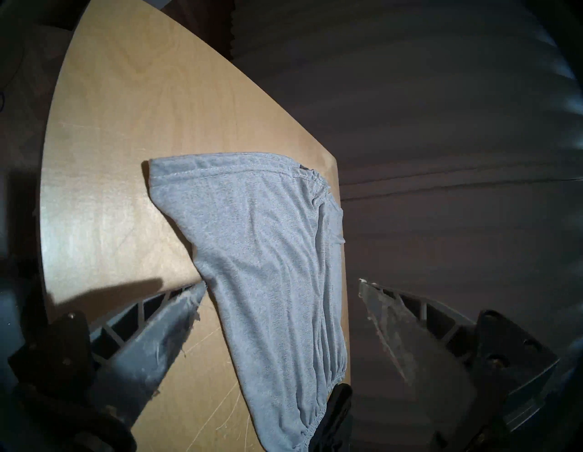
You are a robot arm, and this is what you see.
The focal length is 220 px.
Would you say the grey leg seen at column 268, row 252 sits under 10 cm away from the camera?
No
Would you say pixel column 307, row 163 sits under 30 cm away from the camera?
No
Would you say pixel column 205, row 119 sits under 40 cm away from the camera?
Yes
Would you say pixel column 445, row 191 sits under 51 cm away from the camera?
No
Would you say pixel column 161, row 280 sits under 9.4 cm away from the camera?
No
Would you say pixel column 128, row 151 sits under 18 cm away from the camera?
Yes
